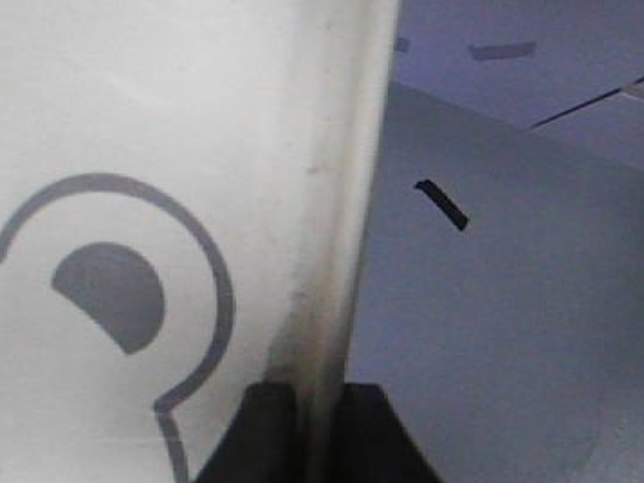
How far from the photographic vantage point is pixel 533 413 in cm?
98.0

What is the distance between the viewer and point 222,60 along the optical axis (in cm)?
13.0

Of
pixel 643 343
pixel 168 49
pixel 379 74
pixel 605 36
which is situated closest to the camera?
pixel 168 49

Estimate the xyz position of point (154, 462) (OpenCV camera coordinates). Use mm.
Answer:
(-24, 32, 129)

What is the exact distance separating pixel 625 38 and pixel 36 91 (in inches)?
22.13

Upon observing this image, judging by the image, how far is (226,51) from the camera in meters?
0.129

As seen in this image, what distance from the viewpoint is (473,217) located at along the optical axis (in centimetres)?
99.0

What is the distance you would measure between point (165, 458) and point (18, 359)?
25mm

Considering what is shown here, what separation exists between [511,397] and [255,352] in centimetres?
89.3

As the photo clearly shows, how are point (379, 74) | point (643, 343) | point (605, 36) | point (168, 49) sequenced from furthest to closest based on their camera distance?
1. point (643, 343)
2. point (605, 36)
3. point (379, 74)
4. point (168, 49)

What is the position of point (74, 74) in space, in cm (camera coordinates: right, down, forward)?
(-2.8, -1.9, 10.2)

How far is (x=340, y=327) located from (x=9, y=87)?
5.3 cm

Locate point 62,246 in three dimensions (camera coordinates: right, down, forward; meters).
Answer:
(-0.040, 0.001, 0.137)

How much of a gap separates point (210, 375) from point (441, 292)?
0.869m

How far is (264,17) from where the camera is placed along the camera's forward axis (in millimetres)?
129

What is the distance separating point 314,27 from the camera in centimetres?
13.0

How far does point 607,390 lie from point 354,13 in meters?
0.924

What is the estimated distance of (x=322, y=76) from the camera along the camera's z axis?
13.1cm

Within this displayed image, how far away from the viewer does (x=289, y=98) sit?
0.131m

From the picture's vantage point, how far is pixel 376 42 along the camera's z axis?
127 millimetres

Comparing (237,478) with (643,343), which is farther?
(643,343)

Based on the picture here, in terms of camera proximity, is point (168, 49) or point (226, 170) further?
point (226, 170)

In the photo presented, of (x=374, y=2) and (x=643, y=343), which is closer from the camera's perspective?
(x=374, y=2)
